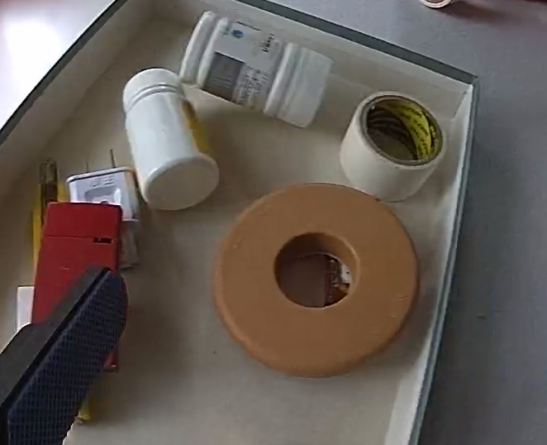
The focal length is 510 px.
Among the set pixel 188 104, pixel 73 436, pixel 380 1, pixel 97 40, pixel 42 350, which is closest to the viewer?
pixel 42 350

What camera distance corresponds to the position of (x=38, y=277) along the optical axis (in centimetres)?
18.2

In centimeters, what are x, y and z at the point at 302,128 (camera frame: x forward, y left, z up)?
(26.8, -1.5, 5.0)

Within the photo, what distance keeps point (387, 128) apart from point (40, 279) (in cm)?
18.3

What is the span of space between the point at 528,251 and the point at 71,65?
0.854ft

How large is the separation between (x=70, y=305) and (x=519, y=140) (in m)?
0.281

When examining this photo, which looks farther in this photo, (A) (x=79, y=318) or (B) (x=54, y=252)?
(B) (x=54, y=252)

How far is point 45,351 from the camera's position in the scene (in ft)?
0.281

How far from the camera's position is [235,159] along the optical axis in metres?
0.253

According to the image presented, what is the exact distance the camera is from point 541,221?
10.29 inches

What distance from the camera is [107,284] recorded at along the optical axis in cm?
10.9

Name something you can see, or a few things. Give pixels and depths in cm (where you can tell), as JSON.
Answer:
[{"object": "tape roll", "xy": [393, 144]}, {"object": "white tray", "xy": [439, 222]}, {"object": "tan disc", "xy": [316, 278], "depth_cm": 21.7}]

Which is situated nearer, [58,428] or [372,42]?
[58,428]

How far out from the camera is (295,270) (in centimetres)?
21.6

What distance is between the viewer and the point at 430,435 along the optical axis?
0.203 meters

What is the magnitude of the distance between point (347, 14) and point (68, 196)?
221mm

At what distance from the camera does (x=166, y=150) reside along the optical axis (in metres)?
0.209

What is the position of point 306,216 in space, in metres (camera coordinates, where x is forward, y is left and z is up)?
(0.214, -0.014, 0.003)
